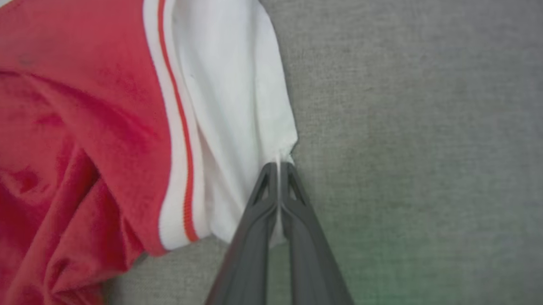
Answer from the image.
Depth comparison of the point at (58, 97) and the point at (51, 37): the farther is the point at (51, 37).
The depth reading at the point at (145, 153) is 101 millimetres.
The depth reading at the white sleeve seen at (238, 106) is 101 millimetres.
